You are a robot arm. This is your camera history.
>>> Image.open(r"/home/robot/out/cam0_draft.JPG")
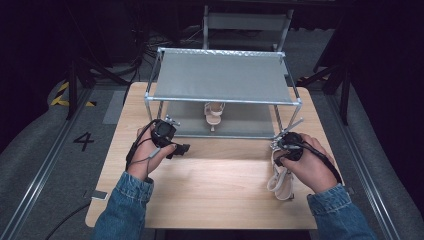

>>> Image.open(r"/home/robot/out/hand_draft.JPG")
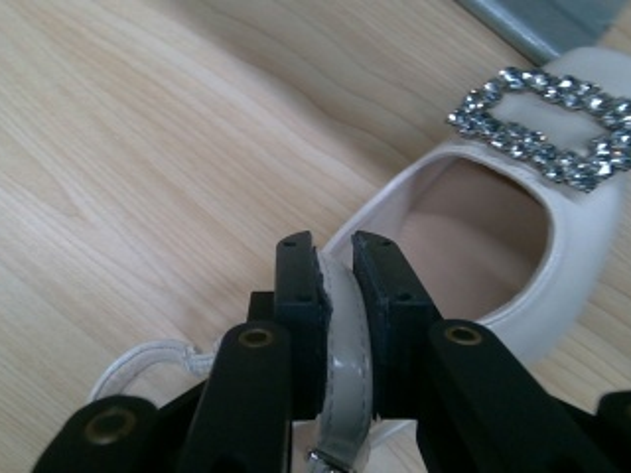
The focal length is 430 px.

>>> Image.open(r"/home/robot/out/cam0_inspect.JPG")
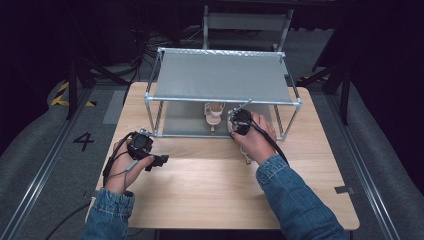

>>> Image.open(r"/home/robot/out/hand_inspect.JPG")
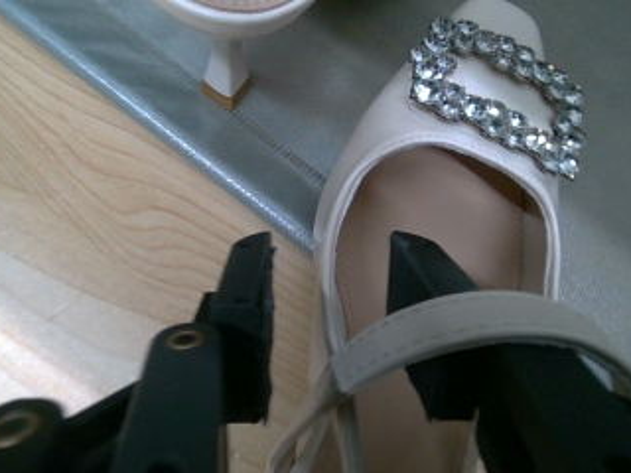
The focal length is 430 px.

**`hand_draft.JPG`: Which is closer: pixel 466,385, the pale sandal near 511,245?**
pixel 466,385

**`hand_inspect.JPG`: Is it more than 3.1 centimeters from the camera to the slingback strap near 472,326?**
yep

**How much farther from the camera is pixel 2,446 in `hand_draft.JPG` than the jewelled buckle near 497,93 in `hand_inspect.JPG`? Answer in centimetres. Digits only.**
5.0

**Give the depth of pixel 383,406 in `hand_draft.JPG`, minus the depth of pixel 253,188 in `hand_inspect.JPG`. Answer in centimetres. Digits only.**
-8.6

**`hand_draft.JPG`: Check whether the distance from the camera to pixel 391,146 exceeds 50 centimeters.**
nope

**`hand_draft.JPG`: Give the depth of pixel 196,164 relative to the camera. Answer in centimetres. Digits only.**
19.2

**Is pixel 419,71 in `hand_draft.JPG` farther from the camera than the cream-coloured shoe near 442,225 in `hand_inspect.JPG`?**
yep

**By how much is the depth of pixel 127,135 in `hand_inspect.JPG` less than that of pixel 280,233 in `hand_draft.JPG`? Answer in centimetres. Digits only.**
2.8

